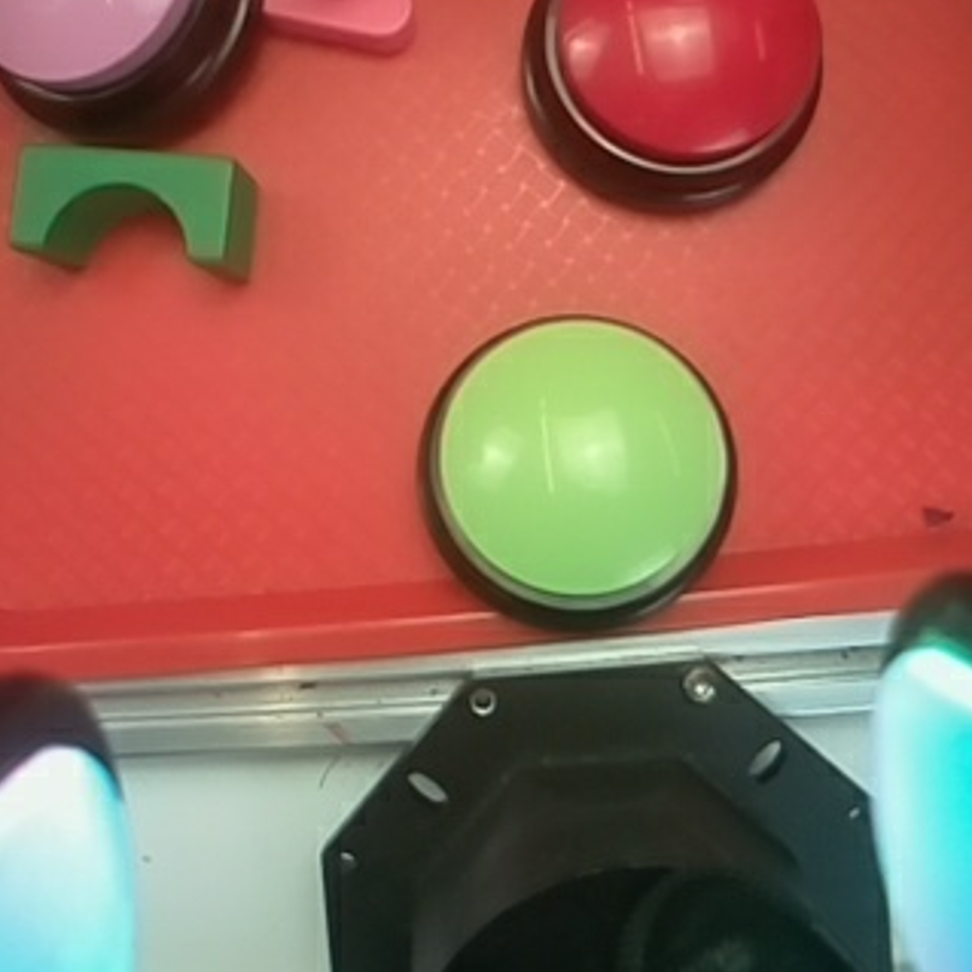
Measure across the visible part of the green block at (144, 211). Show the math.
Real size ~ 6.3 cm
Endpoints: (15, 202), (252, 219)
Size in the image = sqrt((252 - 15)**2 + (219 - 202)**2) = 238 px
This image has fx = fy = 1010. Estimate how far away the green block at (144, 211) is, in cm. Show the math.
Depth = focal length * real size / size in the image = 1010 * 6.3 / 238 = 26.7 cm
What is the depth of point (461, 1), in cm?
30.3
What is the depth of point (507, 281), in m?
0.297
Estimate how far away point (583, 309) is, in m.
0.296
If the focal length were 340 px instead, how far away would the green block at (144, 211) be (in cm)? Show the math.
Depth = focal length * real size / size in the image = 340 * 6.3 / 238 = 9.0 cm
